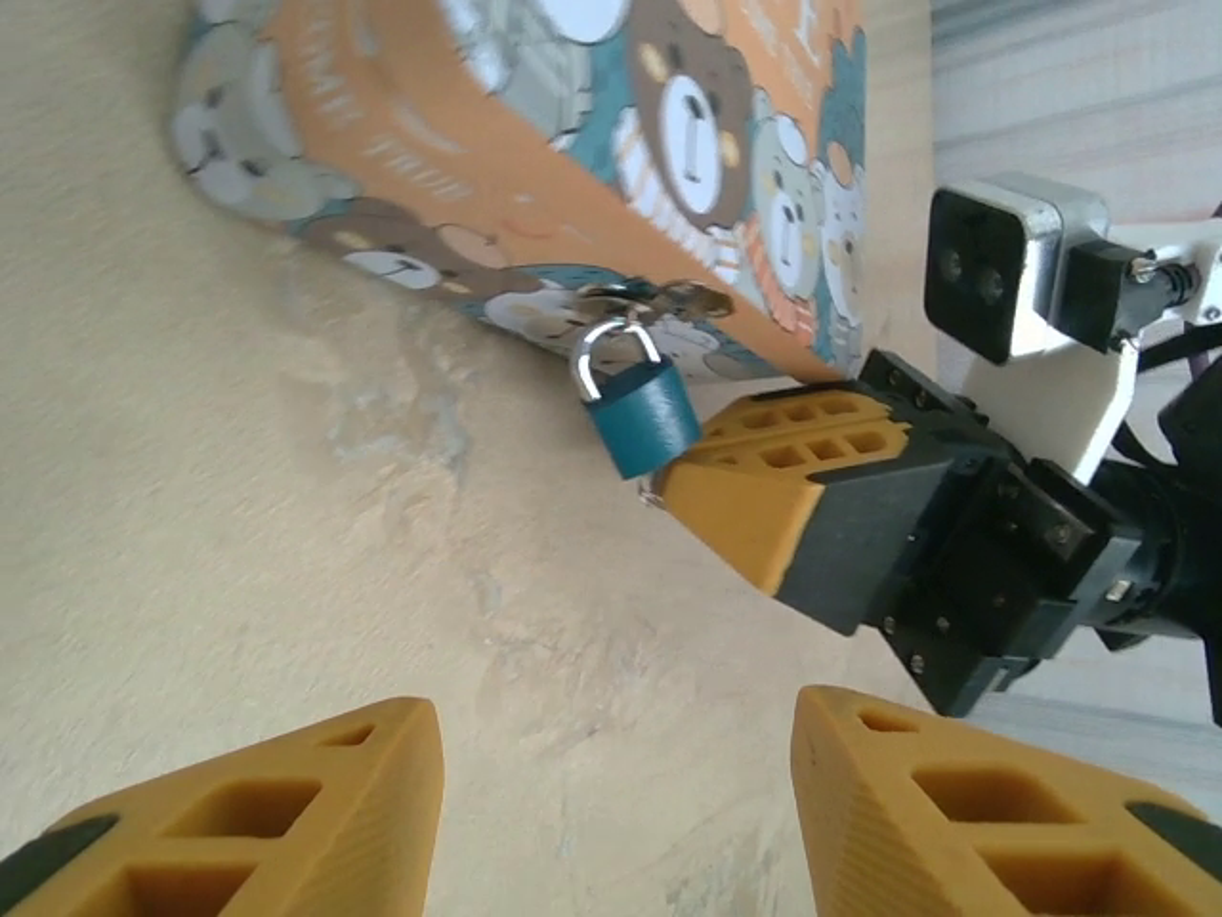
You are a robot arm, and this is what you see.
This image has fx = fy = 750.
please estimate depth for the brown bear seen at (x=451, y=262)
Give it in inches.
6.4 inches

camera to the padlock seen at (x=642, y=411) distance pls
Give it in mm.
182 millimeters

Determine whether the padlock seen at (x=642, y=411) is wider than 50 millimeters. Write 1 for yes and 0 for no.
0

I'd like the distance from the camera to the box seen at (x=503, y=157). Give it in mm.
117 millimeters

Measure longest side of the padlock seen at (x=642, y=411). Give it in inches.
1.5 inches

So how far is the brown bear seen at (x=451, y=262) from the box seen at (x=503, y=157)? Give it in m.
0.048 meters

